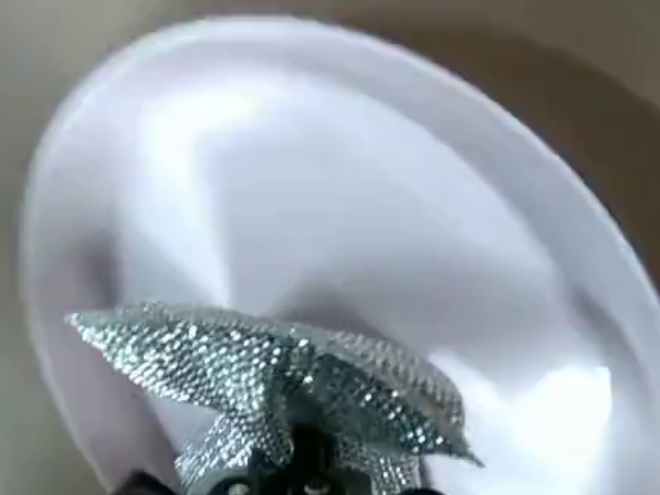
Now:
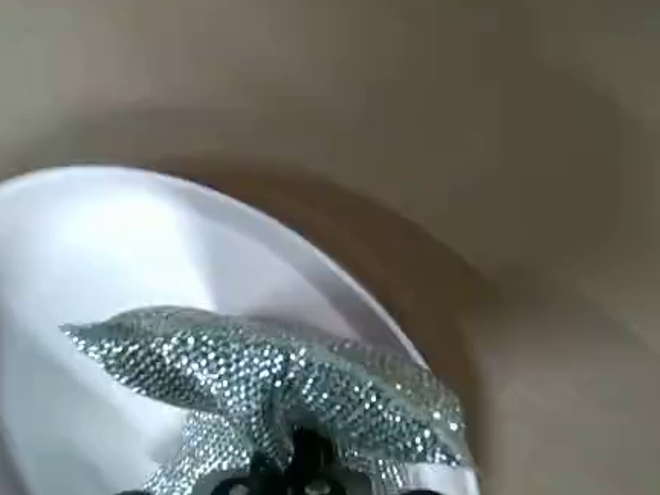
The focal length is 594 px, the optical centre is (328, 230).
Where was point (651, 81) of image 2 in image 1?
out of view
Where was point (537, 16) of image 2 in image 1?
out of view
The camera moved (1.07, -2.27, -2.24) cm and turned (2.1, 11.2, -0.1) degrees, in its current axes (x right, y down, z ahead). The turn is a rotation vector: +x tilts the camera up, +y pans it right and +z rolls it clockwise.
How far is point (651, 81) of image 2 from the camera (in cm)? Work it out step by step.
In image 1: out of view, so can't triangulate
Depth: about 12.3 cm
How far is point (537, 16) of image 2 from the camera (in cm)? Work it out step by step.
In image 1: out of view, so can't triangulate
Depth: about 12.6 cm
